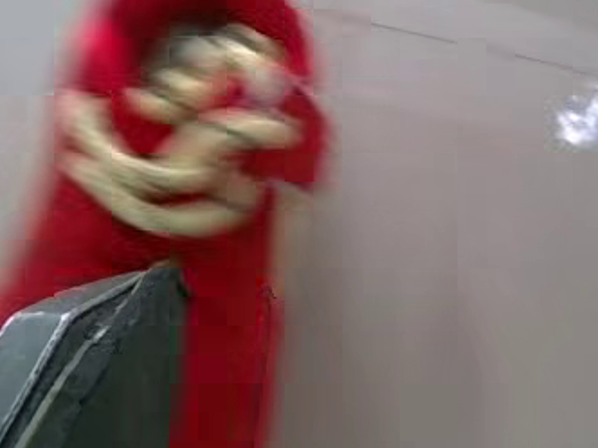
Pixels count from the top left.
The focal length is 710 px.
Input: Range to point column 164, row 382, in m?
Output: 0.092 metres.
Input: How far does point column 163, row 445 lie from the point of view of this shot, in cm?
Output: 9.1 centimetres.
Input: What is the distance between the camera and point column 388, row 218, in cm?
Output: 21.8 centimetres.
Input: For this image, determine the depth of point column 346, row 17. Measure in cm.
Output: 25.0 centimetres.
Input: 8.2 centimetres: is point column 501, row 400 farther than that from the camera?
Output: Yes.
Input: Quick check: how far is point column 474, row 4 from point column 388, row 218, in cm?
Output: 10.1 centimetres.
